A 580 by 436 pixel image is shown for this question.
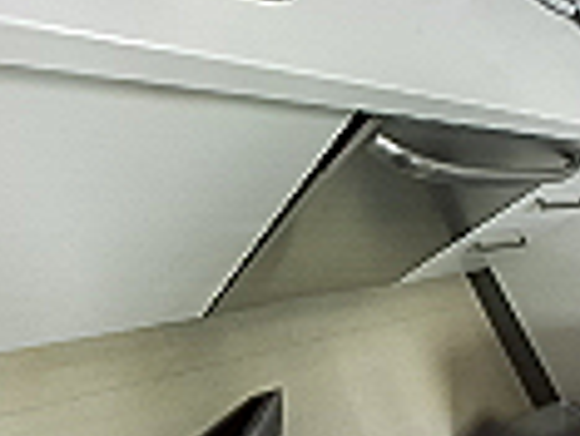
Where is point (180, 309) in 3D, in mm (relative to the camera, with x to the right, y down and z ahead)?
(-239, 204, 1036)

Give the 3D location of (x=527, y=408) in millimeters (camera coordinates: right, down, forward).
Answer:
(852, 687, 1527)

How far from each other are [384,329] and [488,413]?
0.456 metres

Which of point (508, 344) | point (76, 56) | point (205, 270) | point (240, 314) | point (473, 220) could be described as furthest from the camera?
point (508, 344)

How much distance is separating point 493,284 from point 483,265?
0.307 feet

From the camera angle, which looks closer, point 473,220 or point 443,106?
point 443,106

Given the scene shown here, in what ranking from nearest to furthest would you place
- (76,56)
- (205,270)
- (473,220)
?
(76,56) < (205,270) < (473,220)

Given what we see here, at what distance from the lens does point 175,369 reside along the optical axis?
3.664 feet

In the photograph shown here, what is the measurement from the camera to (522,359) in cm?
155.3

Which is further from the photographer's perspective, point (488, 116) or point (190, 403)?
point (190, 403)

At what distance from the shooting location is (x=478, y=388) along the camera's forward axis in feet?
4.869

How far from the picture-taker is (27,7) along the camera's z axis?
332mm

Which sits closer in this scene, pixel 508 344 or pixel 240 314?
pixel 240 314

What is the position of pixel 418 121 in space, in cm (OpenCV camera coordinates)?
(17.0, -12.7, 57.6)

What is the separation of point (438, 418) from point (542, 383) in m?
0.454

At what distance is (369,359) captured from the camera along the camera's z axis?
136.2cm

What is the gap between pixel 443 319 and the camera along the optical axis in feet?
5.199

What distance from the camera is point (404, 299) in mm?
1559

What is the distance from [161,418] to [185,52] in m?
0.908

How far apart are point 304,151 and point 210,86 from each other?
0.207m

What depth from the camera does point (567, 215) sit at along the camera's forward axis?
130.8cm

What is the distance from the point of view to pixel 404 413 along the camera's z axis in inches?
51.70

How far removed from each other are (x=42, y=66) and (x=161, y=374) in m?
0.887
